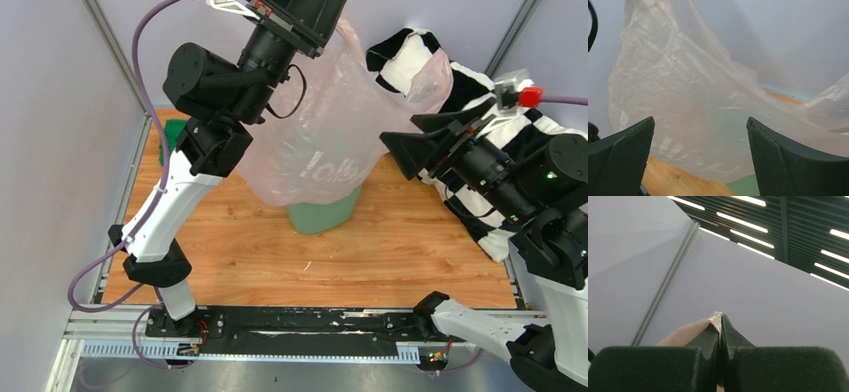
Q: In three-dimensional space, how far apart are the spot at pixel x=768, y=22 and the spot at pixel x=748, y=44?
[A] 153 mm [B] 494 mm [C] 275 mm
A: A
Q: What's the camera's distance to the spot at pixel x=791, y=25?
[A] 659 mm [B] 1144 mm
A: A
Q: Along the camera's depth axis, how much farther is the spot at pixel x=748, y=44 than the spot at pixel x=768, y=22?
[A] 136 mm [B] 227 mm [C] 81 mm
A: A
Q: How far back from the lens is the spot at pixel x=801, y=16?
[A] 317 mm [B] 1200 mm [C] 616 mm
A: C
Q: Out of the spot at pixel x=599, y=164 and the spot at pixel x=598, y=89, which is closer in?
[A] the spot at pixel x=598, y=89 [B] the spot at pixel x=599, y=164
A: B
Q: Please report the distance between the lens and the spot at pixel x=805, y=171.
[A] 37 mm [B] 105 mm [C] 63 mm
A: C
